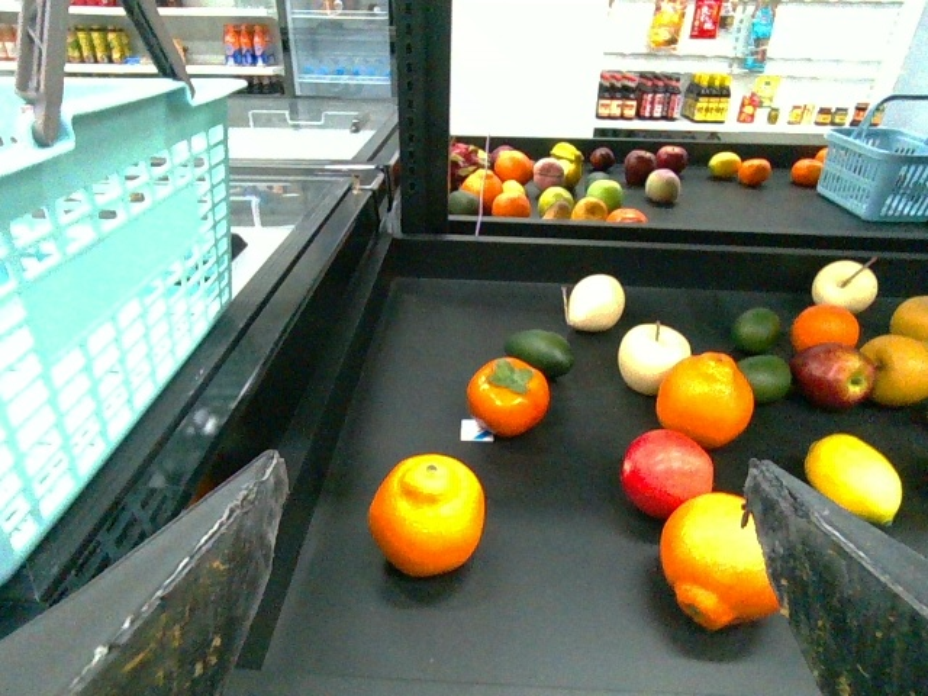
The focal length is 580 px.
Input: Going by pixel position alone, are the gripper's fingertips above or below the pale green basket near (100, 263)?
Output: below
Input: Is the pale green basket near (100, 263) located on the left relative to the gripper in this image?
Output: yes
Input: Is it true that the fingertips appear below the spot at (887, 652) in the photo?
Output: no
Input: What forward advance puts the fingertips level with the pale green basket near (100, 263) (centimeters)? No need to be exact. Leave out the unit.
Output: 22
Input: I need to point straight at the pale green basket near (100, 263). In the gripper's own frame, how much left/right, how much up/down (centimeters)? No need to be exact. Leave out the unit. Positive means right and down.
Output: [-21, 5]
